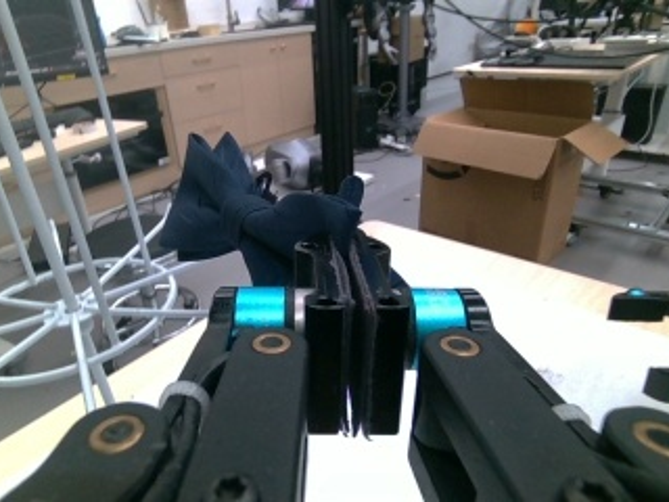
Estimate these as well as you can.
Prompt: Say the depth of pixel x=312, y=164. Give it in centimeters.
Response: About 242.5 centimeters from the camera.

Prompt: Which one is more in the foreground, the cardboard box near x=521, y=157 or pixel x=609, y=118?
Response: The cardboard box near x=521, y=157 is closer to the camera.

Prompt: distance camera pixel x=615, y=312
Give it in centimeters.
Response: Depth: 39.2 centimeters.

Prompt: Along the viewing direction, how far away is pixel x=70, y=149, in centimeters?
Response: 130.0 centimeters.

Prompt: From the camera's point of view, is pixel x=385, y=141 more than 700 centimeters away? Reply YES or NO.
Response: NO.

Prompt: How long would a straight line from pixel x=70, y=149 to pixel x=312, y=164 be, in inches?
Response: They're about 52.0 inches apart.

